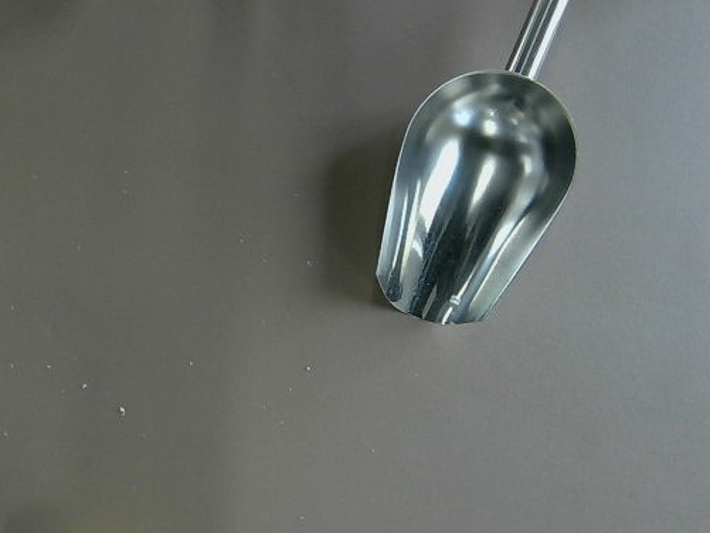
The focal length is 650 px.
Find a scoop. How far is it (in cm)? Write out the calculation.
Pixel: (483, 173)
Edge pixels: (426, 100), (573, 137)
Size in pixels = √((573 - 426)² + (137 - 100)²) = 152 px
True size ≈ 8.5 cm
Depth = focal length · true size / size in pixels = 650 · 8.5 / 152 = 36.3 cm
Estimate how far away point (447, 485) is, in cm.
39.2
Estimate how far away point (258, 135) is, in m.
0.410
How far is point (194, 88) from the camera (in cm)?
41.3
